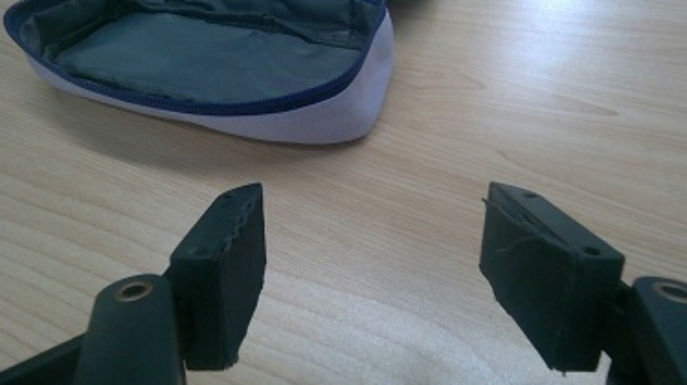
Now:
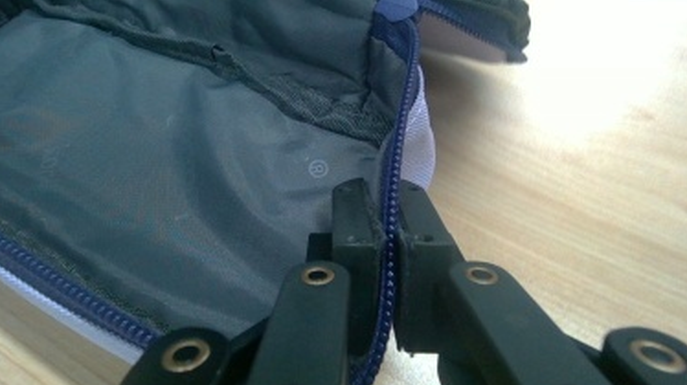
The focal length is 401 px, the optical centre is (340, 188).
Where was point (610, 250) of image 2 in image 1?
[438, 189]
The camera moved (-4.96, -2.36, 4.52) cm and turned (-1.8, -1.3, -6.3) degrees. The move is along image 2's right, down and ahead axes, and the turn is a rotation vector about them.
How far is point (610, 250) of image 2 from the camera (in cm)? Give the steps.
In image 1: (438, 189)
Lens distortion: small
Without the rotation = (438, 189) rotated by (1.8, 1.3, 6.3) degrees = (448, 188)
Parallax in x = 448 - 610 = -162 px
Pixels from centre = 448 - 340 = 108 px
Depth = (focal length · move right - pixels from centre · move ahead) / parallax = (401 · (-4.96) - 108 · 4.52) / (-162) = (-1988.96 - 488.16) / (-162) = -2477.12 / (-162) = 15.3 cm
